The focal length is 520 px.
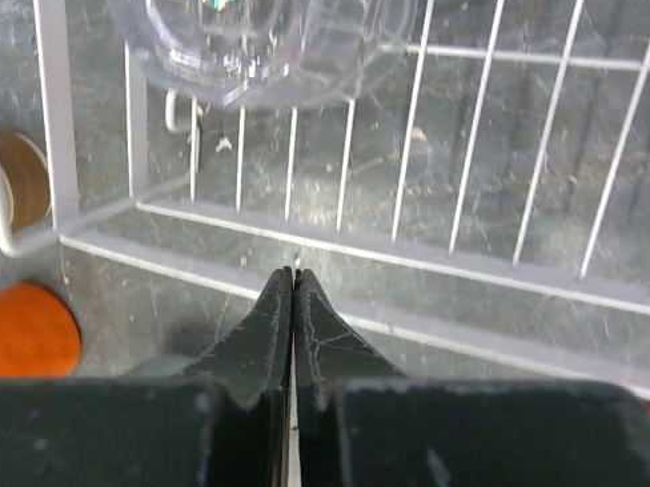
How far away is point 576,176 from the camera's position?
0.247m

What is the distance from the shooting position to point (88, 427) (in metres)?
0.032

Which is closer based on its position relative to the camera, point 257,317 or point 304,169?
point 257,317

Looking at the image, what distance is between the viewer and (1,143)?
322 millimetres

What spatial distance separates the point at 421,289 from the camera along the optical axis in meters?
0.292

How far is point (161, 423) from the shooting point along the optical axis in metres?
0.032

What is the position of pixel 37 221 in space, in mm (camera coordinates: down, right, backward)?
(-15, -203, -357)

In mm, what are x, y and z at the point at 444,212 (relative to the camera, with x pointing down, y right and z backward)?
(-16, 62, -273)

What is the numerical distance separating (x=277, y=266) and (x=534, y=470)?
0.288 m

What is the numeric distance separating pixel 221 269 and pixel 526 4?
0.176 m

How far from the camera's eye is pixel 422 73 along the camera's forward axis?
0.253m

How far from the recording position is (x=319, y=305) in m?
0.114

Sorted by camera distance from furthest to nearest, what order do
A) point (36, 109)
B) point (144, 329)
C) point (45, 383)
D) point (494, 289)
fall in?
point (144, 329), point (36, 109), point (494, 289), point (45, 383)

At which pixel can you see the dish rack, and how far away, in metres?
(48, 81), 0.192 metres

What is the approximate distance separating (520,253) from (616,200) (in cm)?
4.9

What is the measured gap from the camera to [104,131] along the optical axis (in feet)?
1.061

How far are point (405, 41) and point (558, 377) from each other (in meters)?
0.159

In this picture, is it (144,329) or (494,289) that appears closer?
(494,289)
